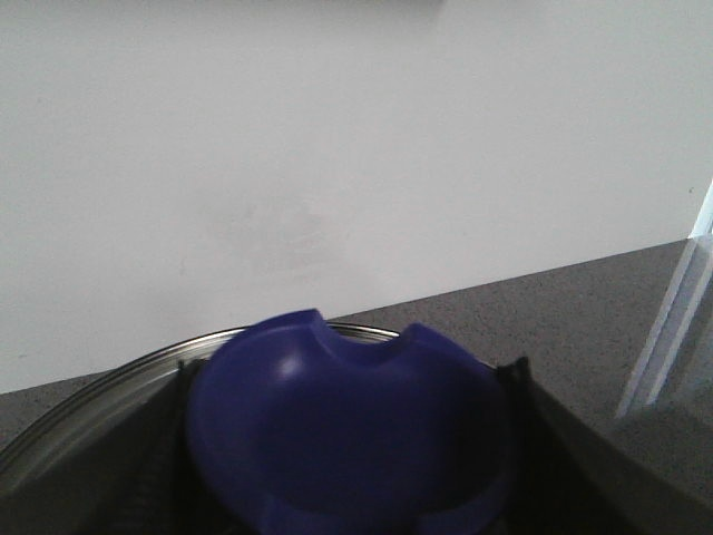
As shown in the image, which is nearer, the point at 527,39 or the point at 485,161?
the point at 527,39

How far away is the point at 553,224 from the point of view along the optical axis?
1.728ft

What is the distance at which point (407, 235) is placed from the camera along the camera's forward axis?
0.454 metres

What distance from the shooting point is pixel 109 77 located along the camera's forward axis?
301 mm

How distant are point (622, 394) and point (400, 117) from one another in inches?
10.22

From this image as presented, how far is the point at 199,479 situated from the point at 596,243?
0.554 metres

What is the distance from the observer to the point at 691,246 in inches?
24.43

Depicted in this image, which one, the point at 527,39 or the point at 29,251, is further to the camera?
the point at 527,39

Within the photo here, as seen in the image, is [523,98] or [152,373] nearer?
[152,373]

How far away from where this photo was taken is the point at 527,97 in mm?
443

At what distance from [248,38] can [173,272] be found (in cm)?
16.1

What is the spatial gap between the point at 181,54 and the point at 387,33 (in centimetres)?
13.5

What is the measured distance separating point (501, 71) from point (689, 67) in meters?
0.222

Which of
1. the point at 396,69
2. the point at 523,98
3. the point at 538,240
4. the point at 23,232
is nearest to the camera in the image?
the point at 23,232

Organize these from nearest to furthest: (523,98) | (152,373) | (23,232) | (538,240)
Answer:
(152,373)
(23,232)
(523,98)
(538,240)

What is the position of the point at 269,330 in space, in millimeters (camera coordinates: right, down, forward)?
(-18, 18, 113)

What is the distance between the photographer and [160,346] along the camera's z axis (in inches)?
15.78

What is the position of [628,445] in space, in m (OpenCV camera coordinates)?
(0.178, 0.131, 0.364)

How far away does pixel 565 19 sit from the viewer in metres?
0.425

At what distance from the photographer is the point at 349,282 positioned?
449 mm

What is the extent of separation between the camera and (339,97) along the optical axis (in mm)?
370

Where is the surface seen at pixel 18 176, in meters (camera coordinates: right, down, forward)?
(-0.185, -0.038, 0.304)

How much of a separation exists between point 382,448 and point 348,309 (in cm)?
36.0
